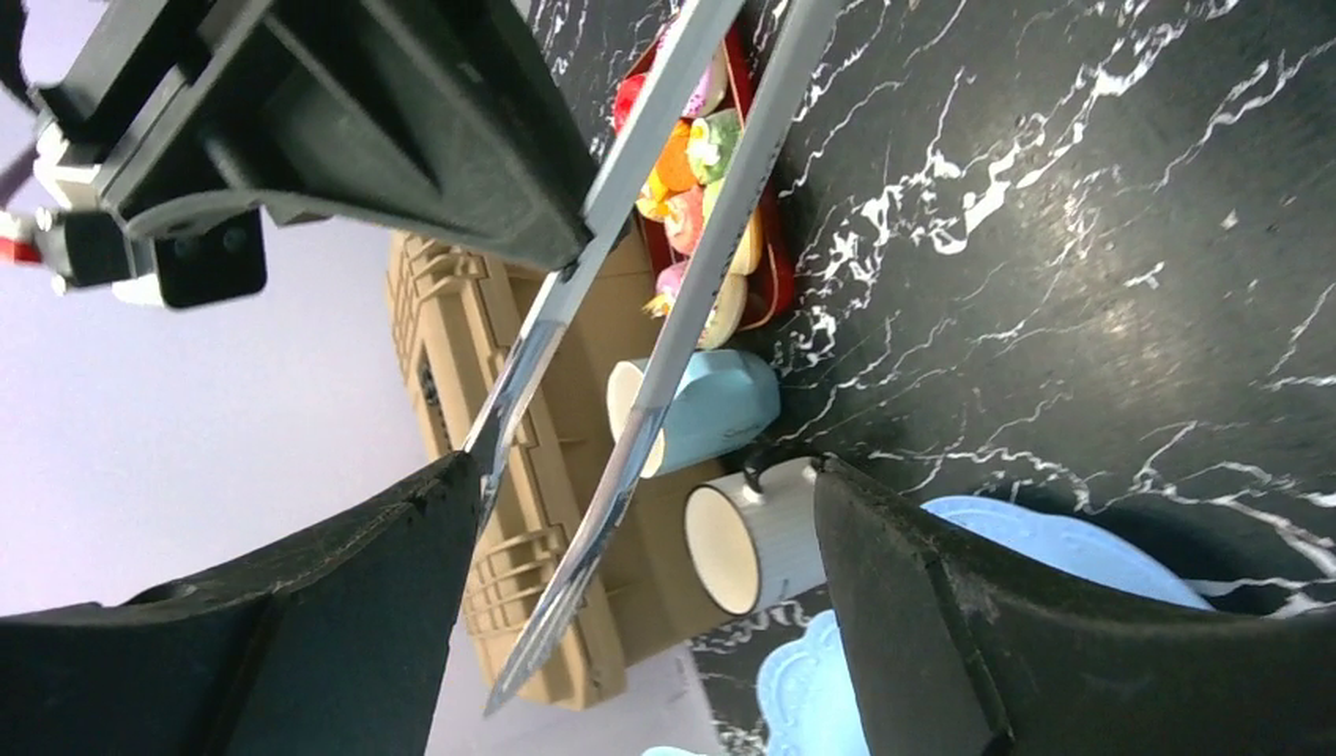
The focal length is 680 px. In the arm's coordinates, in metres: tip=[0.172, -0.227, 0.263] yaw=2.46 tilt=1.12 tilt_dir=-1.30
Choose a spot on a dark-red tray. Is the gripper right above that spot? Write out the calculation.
Dark-red tray: pixel (771, 232)
Going straight down, the gripper lands at: (1186, 326)
Gap right in the picture ~ -0.250 m
Gap up in the picture ~ 0.013 m
Picture right, in the arm's axes = (cos(yaw), sin(yaw)) = (cos(2.46), sin(2.46)) = (-0.777, 0.630)
Picture up, in the arm's axes = (-sin(yaw), cos(yaw)) = (-0.630, -0.777)
Move = gap right * picture right + gap up * picture up = -0.250 * (-0.777, 0.630) + 0.013 * (-0.630, -0.777) = (0.186, -0.168) m
Target = tip + move = (0.172, -0.227) + (0.186, -0.168) = (0.358, -0.395) m
Length of the move = sqrt(0.186**2 + (-0.168)**2) = 0.251 m
Lined up (within 0.02 m)? 0.251 >= 0.02, so no
